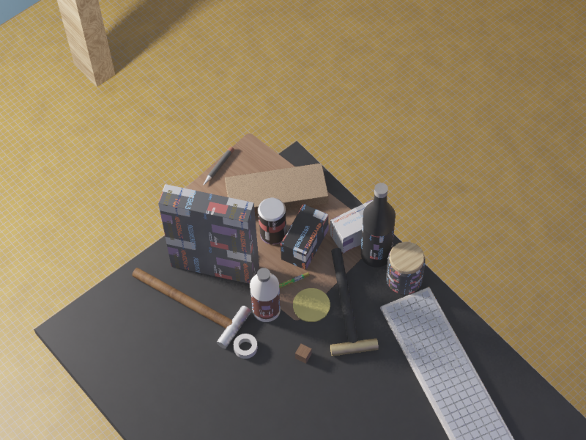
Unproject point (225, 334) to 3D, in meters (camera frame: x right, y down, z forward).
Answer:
(-0.159, 0.268, 3.013)

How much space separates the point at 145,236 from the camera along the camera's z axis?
4166mm

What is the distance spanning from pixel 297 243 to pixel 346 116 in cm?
139.5

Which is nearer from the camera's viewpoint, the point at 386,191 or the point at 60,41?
the point at 386,191

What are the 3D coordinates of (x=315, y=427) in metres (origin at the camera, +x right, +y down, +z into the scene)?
(0.051, 0.473, 2.916)

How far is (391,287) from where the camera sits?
308.2 cm

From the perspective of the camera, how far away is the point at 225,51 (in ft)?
14.921

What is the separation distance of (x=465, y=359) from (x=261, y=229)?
0.581m

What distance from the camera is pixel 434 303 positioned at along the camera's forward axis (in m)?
3.053

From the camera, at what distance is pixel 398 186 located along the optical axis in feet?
13.930

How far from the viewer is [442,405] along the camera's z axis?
9.583ft

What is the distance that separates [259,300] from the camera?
116.62 inches

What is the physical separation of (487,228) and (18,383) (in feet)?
5.125

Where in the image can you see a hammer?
(198, 307)

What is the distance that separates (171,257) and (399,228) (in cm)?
125.1

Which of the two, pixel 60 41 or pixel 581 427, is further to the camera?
pixel 60 41

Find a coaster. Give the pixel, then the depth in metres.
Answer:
(311, 305), 3.071 metres

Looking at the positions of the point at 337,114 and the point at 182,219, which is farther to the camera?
the point at 337,114

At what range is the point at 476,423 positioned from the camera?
289.7 cm
